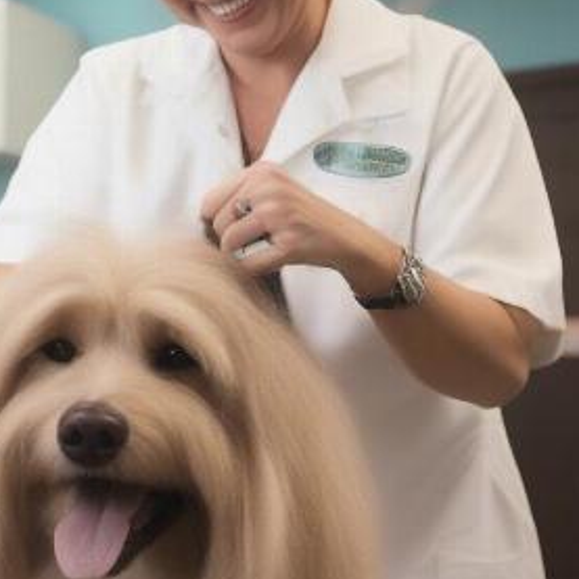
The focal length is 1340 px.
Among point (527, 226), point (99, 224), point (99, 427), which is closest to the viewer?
point (99, 427)

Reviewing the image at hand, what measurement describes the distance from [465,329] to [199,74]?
0.40 m

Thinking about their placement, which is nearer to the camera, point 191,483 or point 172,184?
point 191,483

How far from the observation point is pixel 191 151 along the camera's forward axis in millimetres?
1228

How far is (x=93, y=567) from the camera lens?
81cm

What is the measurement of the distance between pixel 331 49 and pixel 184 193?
19 cm

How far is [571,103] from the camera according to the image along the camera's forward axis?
460cm

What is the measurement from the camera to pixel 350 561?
0.84 meters

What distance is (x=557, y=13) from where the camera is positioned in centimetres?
459

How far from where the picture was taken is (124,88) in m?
1.29

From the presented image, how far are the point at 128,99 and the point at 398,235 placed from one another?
0.96 feet

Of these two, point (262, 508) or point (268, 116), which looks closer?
point (262, 508)

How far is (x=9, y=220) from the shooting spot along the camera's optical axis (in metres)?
1.20

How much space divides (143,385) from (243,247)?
0.14 metres

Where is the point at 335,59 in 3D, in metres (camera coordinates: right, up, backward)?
(0.04, 0.21, -1.24)

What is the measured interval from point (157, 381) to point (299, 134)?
425 millimetres

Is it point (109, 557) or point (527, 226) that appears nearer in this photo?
point (109, 557)

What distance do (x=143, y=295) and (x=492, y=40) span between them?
3955 millimetres

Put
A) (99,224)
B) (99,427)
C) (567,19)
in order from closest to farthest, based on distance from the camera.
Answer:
(99,427) → (99,224) → (567,19)

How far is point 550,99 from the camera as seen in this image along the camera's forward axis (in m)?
4.63

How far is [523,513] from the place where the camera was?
4.43ft

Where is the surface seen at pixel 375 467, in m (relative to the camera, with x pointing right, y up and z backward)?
(0.08, -0.16, -1.22)

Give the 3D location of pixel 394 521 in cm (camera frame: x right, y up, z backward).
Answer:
(10, -22, -125)
